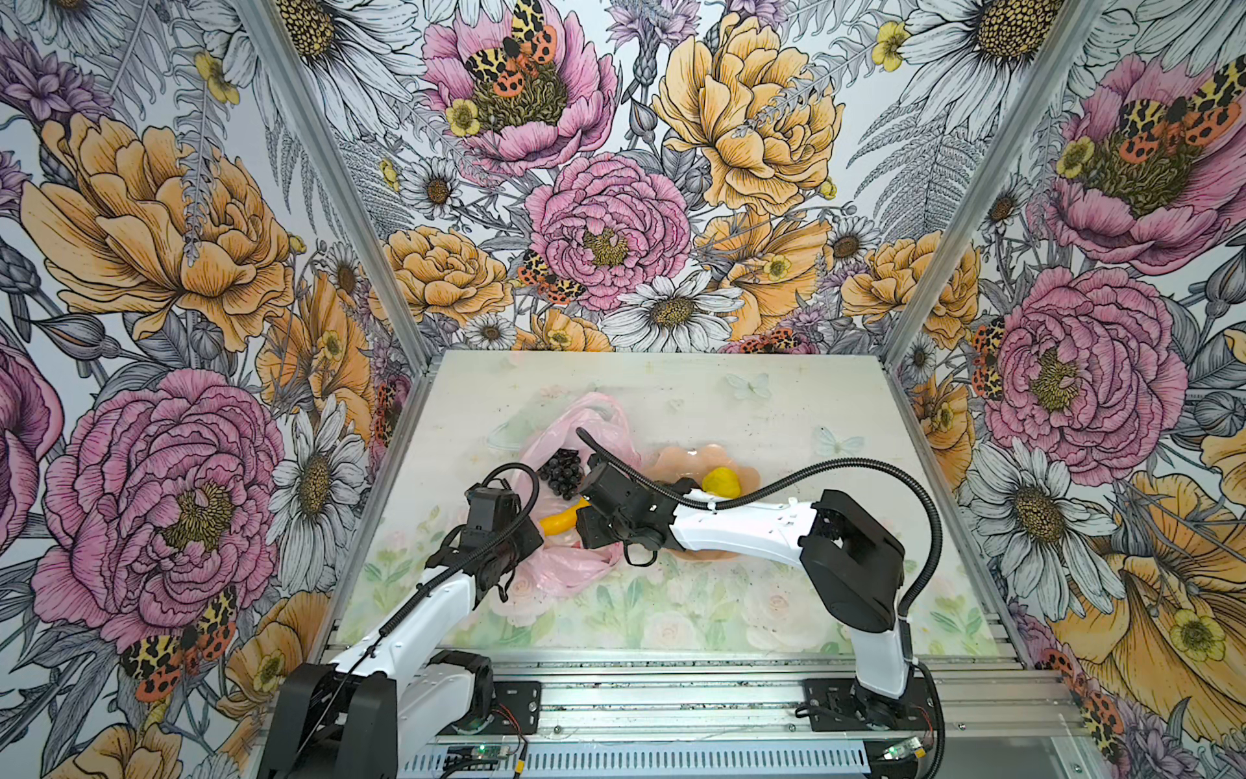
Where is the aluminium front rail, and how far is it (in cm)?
(681, 695), 78.3 cm
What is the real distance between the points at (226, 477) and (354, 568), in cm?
34.7
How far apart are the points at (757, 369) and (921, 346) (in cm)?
38.0
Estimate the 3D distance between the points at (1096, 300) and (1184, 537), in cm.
33.8
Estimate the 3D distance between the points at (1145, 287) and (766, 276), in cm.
60.6
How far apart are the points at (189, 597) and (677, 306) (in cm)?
97.7
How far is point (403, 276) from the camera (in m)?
1.092
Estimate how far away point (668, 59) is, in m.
0.792
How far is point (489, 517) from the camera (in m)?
0.684
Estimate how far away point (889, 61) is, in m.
0.794
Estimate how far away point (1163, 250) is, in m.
0.634
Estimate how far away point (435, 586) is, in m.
0.570
